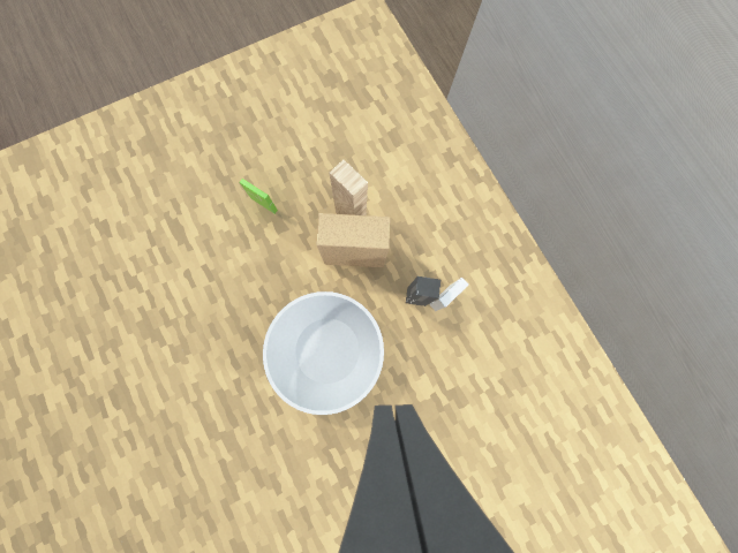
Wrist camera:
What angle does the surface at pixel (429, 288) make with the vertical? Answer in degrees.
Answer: 90
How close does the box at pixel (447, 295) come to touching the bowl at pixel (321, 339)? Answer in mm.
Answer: 86
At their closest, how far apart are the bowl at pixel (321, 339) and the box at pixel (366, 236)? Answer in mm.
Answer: 49
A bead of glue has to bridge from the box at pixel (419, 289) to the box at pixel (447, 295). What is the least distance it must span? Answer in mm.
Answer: 6
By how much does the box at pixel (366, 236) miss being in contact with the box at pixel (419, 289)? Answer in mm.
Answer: 47
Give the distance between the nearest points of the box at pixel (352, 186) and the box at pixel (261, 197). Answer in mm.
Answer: 89
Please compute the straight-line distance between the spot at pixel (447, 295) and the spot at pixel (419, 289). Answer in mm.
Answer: 53
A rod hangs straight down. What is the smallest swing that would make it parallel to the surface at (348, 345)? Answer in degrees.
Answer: 90
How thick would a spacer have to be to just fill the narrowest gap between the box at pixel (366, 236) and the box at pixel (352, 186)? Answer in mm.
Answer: 14
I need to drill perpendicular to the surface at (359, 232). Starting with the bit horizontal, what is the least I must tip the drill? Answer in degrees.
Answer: 90
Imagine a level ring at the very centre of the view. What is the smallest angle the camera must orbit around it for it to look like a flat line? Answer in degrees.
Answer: 79
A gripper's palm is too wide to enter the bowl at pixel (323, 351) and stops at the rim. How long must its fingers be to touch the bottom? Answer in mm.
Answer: 58
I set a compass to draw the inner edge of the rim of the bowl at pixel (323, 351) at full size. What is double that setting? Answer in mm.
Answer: 144
